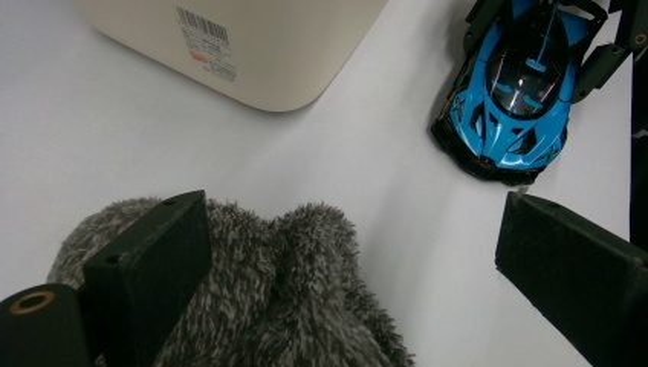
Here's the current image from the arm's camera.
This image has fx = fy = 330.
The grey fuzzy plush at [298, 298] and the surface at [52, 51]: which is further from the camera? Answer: Of the grey fuzzy plush at [298, 298] and the surface at [52, 51], the camera is farther from the surface at [52, 51].
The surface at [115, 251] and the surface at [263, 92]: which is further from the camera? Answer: Of the surface at [115, 251] and the surface at [263, 92], the camera is farther from the surface at [263, 92].
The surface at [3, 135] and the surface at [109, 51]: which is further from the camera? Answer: Of the surface at [3, 135] and the surface at [109, 51], the camera is farther from the surface at [109, 51].
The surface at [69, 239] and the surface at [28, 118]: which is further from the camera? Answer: Of the surface at [69, 239] and the surface at [28, 118], the camera is farther from the surface at [28, 118].
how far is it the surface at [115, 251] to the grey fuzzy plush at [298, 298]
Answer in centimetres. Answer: The distance separating the surface at [115, 251] and the grey fuzzy plush at [298, 298] is roughly 5.5 cm.
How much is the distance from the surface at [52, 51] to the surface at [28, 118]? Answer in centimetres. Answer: distance from the surface at [52, 51] to the surface at [28, 118] is roughly 5.0 cm
